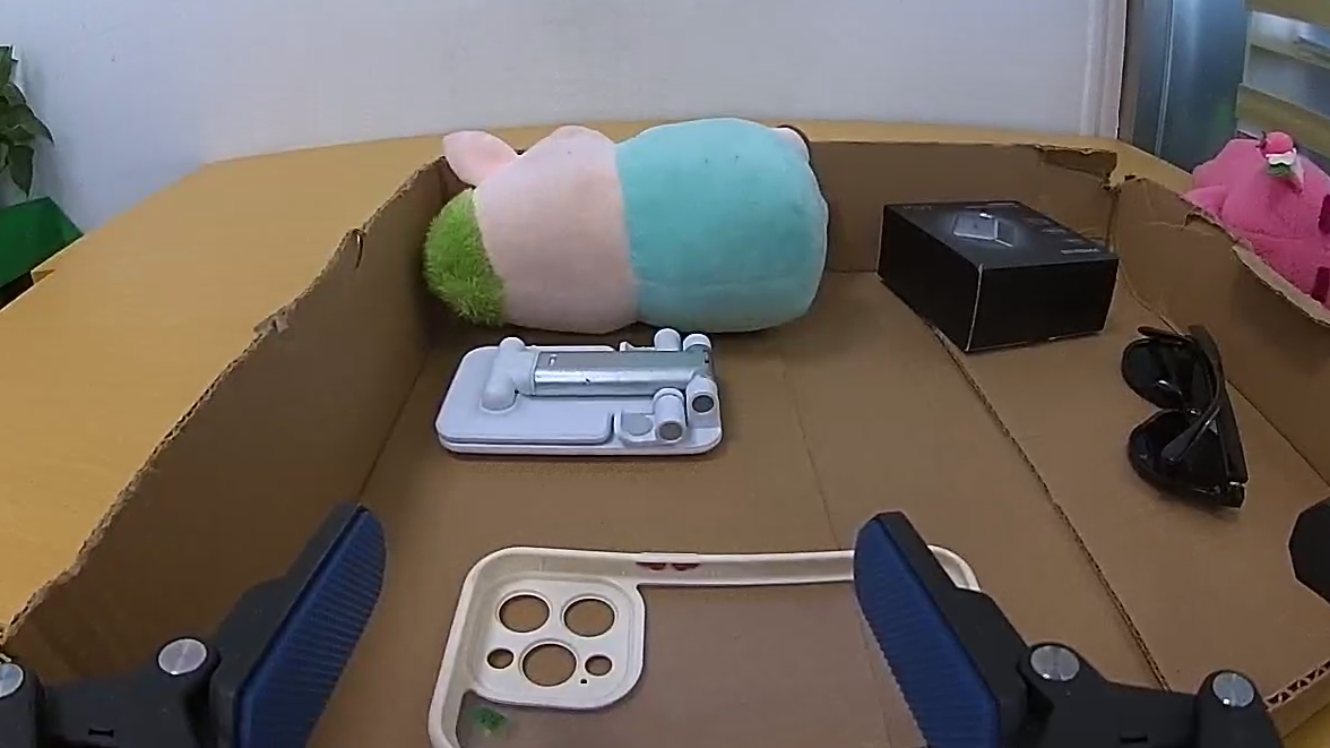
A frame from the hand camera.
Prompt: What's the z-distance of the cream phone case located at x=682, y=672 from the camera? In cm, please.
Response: 16.9

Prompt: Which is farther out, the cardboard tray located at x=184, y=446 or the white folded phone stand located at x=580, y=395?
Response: white folded phone stand

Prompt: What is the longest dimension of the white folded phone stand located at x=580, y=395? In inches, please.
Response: 4.1

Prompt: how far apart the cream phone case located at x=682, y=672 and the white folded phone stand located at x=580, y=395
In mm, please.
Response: 119

